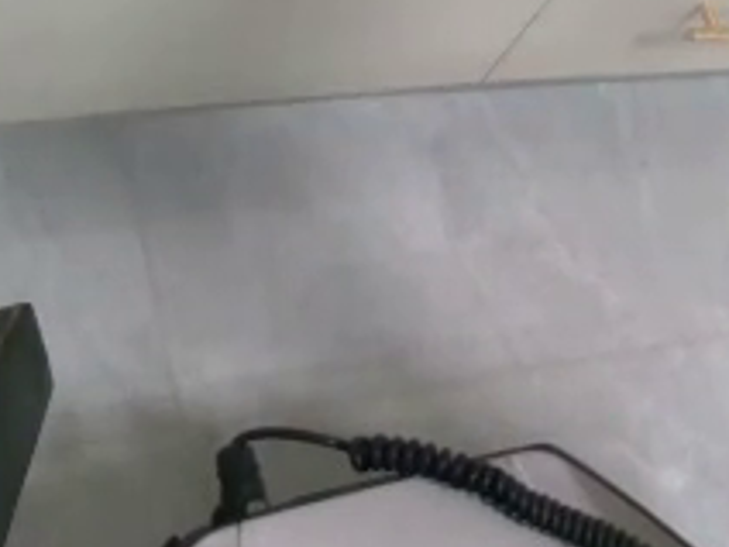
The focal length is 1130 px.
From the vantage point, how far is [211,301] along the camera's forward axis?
0.89m

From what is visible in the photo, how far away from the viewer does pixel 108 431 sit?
825 millimetres

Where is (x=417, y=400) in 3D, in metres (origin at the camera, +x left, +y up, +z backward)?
(-0.046, -0.105, -0.917)

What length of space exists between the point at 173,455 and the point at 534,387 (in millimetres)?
317

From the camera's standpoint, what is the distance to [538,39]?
2.870 feet

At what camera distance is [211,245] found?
896 mm

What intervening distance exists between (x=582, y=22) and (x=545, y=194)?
7.89 inches

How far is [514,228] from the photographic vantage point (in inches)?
39.66

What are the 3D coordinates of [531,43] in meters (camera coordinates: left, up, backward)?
(-0.129, 0.175, -0.878)

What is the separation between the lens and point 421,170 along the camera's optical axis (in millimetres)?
988

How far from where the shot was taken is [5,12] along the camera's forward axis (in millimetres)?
666

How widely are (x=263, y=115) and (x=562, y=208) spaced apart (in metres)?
0.29

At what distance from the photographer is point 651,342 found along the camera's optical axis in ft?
3.33

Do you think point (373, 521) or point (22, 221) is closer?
point (373, 521)

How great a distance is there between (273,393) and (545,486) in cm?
26.8

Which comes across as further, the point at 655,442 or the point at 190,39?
the point at 655,442

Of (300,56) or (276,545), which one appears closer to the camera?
(276,545)
